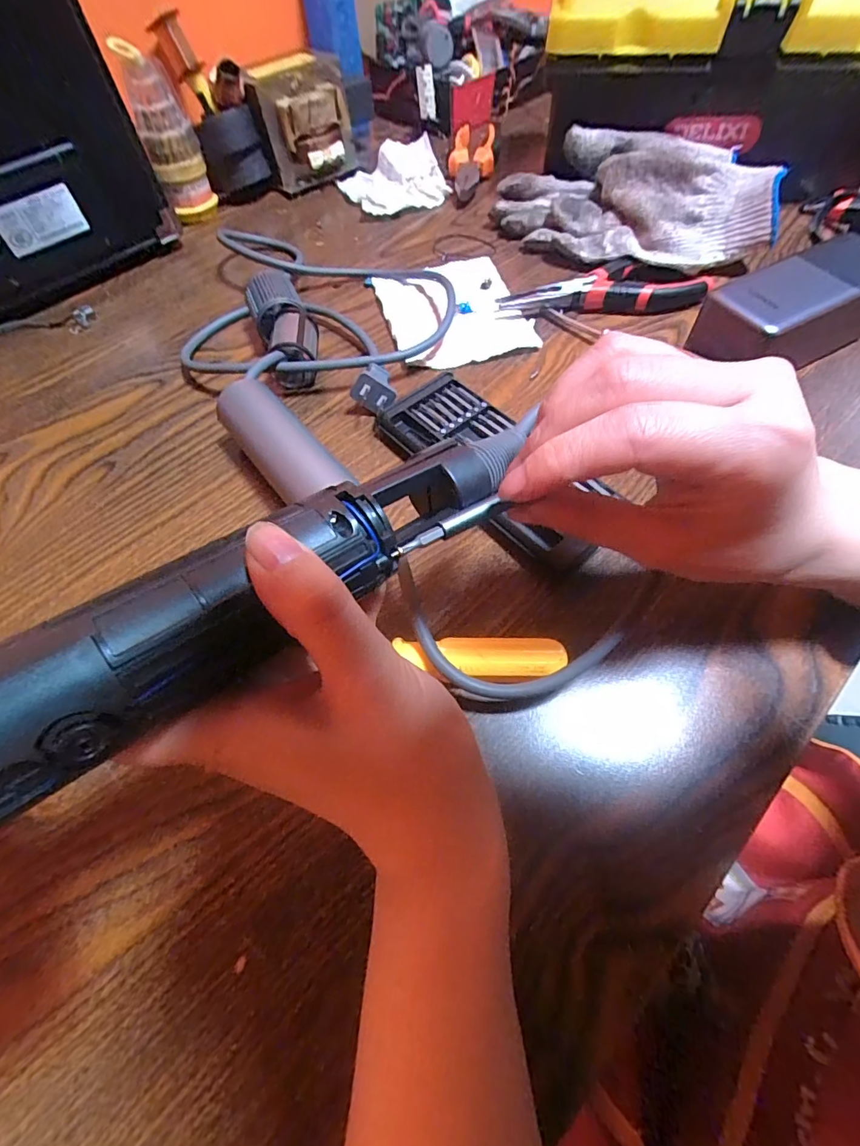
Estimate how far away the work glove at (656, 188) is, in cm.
39.0
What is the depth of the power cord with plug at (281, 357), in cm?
36.0
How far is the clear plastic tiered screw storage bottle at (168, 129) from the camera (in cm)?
40.6
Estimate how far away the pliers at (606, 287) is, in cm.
36.5
